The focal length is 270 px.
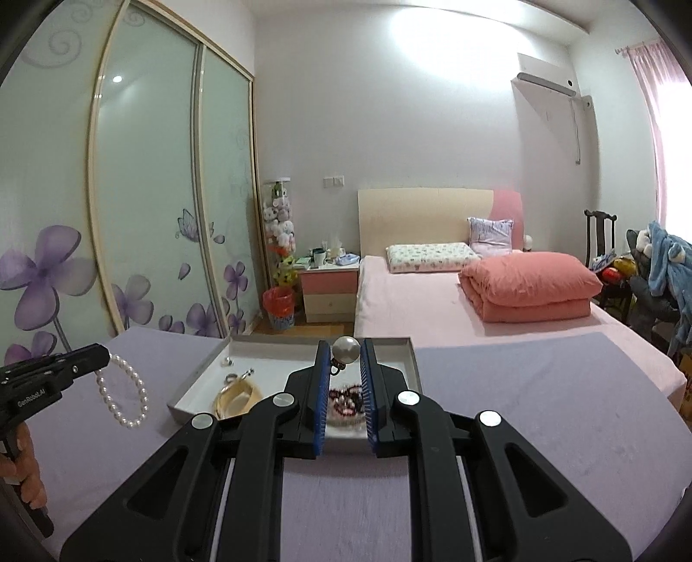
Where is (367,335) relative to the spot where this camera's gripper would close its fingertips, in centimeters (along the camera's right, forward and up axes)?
(9.1, 97.7, -19.3)

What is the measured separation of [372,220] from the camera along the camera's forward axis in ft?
7.071

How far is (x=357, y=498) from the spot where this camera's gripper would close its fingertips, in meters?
0.184

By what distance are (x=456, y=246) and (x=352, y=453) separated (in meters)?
2.007

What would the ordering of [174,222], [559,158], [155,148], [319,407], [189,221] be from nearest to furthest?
[319,407], [155,148], [174,222], [189,221], [559,158]

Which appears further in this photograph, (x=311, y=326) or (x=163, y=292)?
(x=311, y=326)

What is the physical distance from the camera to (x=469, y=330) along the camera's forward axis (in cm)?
106.0

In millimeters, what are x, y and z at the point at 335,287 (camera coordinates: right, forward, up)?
(-77, 2052, -53)

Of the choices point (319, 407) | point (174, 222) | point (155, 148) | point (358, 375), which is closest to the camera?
point (319, 407)

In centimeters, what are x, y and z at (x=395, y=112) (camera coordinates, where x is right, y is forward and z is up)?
(41.7, 191.5, 143.0)

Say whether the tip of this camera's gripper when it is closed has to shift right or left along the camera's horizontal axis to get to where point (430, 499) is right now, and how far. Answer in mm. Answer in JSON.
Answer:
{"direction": "right", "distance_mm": 17}

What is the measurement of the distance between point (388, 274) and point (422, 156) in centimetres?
108.5

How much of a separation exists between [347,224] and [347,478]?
2.139 meters

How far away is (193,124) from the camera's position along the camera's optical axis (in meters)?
1.239

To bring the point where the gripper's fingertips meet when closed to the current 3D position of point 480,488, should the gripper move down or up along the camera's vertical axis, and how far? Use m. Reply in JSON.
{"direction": "down", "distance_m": 0.020}

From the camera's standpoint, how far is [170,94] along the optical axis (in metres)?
0.967

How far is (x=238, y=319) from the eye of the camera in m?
1.876

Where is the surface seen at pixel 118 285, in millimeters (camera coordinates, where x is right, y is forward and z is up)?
(-957, 822, -22)

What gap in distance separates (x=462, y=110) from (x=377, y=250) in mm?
1508

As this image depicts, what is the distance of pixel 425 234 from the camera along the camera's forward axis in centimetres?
212.9

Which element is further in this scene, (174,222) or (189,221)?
(189,221)

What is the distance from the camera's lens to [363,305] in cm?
138.0

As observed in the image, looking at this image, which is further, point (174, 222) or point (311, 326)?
point (311, 326)

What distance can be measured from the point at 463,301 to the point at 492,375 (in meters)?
1.057

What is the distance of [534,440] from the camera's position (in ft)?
0.696

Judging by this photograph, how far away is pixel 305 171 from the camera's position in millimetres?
2144

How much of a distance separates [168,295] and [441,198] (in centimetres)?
206.7
